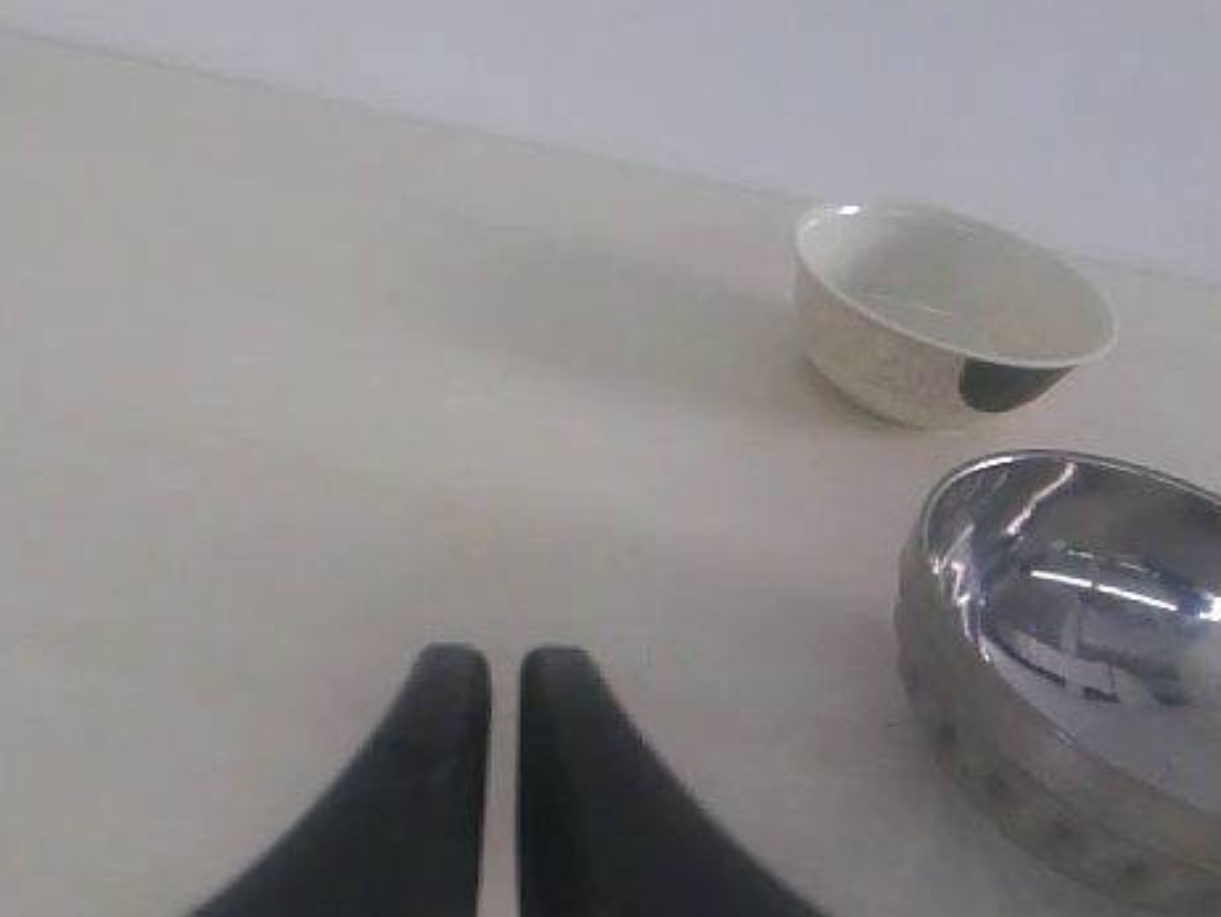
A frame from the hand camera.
[INFO] the white bowl camera distance: 53.9 cm.
[INFO] width of the white bowl: 11.6 cm.
